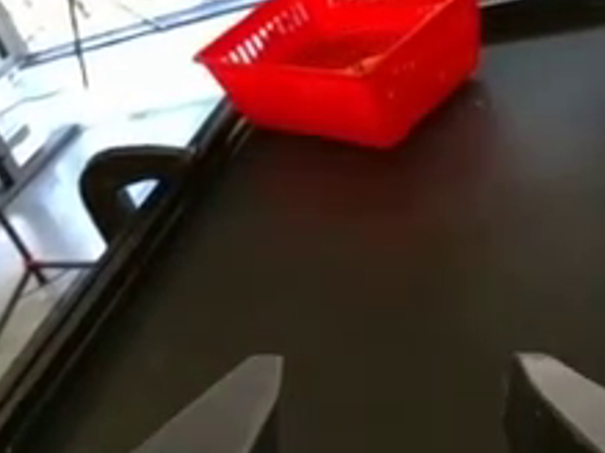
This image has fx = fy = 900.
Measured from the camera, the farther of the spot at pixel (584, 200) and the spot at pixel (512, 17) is the spot at pixel (512, 17).
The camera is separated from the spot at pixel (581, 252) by 36.8 centimeters.
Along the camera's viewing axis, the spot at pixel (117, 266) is 46.9 centimeters out.
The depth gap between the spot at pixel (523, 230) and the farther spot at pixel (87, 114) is 298.6 centimeters.
